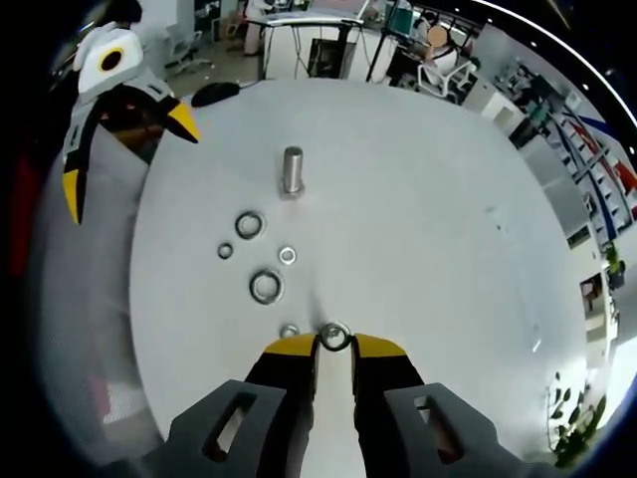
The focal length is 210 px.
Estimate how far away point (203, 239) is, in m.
0.21
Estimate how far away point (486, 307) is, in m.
0.23
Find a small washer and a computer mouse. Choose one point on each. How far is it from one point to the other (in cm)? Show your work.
Small washer: at (266, 298), depth ≈ 19.4 cm
Computer mouse: at (211, 94), depth ≈ 30.5 cm
Gap in the image plane ≈ 40.1 cm
Depth gap = 30.5 - 19.4 = 11.1 cm
Total distance = sqrt(gap in the image plane^2 + depth gap^2) = sqrt(40.1^2 + 11.1^2) = 41.6 cm
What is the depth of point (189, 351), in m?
0.16
